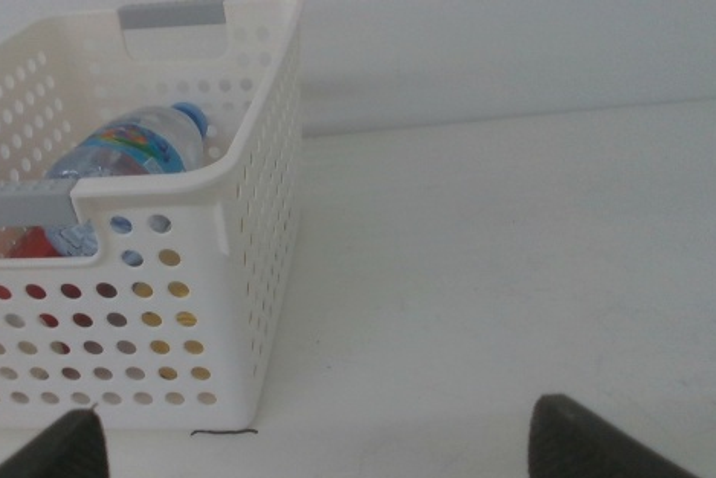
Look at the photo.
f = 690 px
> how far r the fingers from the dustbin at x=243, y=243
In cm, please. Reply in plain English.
17.3 centimeters, roughly.
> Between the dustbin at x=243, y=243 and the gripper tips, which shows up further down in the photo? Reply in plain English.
In the photo, the gripper tips appear further down.
